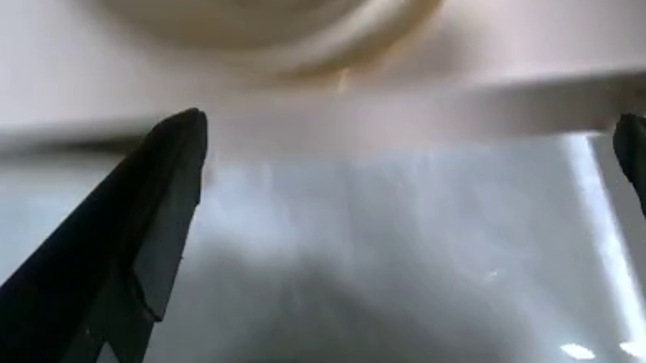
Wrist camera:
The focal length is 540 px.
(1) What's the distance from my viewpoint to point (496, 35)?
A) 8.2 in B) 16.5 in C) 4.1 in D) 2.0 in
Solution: A) 8.2 in
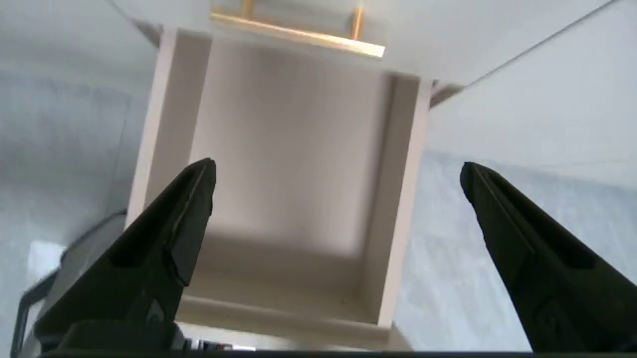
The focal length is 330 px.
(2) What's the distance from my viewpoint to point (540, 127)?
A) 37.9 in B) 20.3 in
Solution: B) 20.3 in
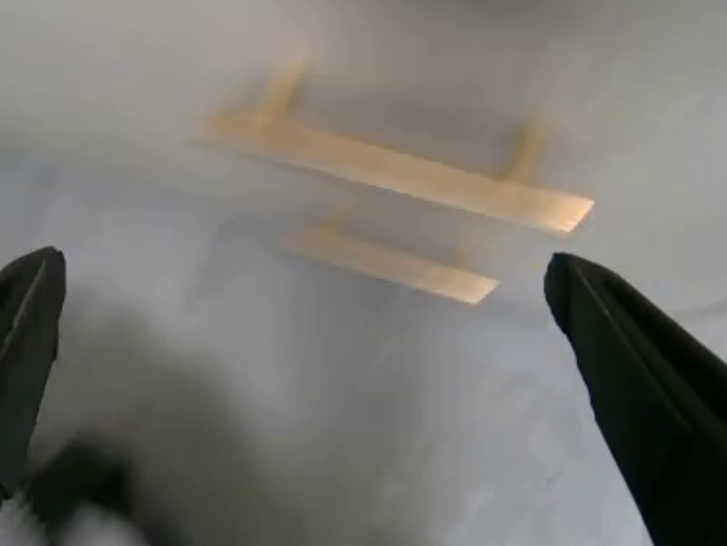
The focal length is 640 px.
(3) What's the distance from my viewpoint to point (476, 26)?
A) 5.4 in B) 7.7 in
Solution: B) 7.7 in
